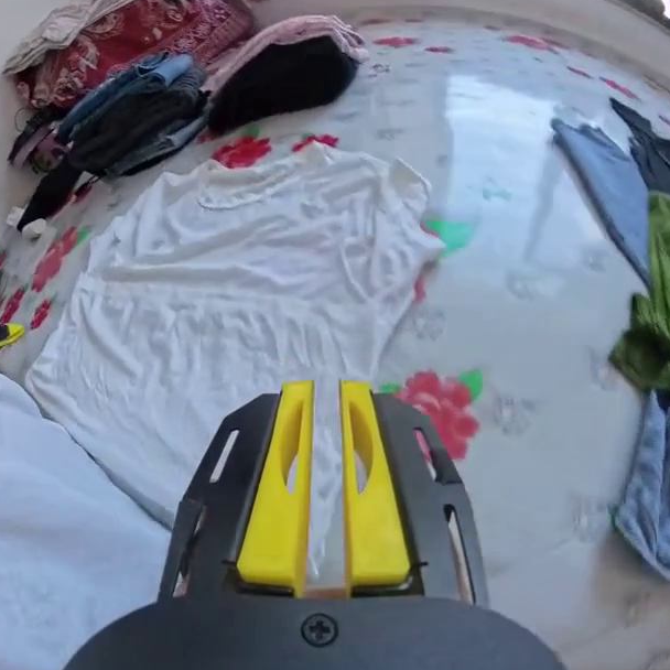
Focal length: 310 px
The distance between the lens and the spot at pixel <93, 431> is 33.8 centimetres.
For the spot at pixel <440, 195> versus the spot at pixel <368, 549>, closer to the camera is the spot at pixel <368, 549>.
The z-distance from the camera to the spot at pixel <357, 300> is 34.2 centimetres.
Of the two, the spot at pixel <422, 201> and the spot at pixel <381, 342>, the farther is the spot at pixel <422, 201>.
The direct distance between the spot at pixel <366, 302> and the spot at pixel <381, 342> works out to 5.0 centimetres.
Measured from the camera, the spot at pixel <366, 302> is 33.9 centimetres away.
